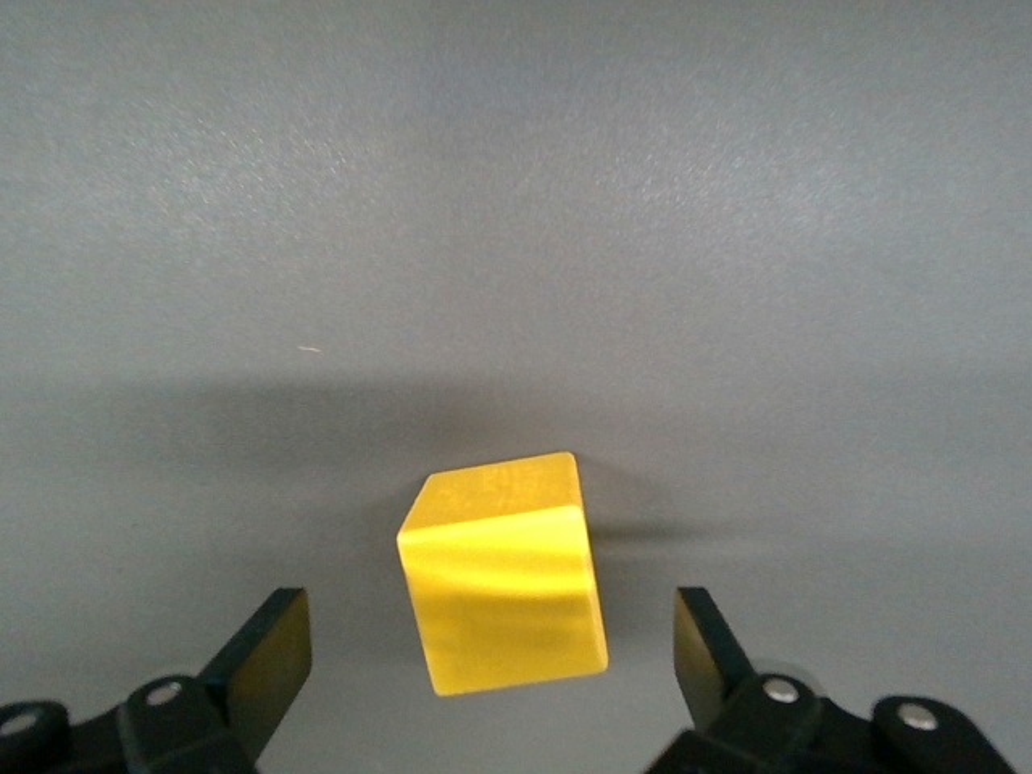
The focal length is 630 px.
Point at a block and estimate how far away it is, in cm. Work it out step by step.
Pixel: (492, 539)
Edges: (410, 590), (591, 560)
Span in the image = √((591 - 410)² + (590 - 560)²) = 183 px
Real span ≈ 4.6 cm
Distance from the camera = focal length × real span / span in the image = 630 × 4.6 / 183 = 15.8 cm
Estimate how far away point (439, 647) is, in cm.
15.8
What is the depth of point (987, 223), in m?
0.19
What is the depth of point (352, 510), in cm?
21.2
